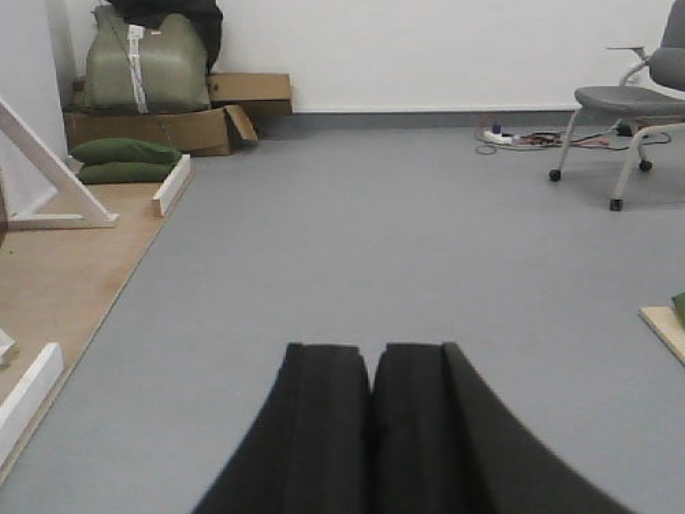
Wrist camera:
point (x=509, y=197) ↔ the white brace at (x=37, y=151) distance (meters): 1.89
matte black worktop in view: NO
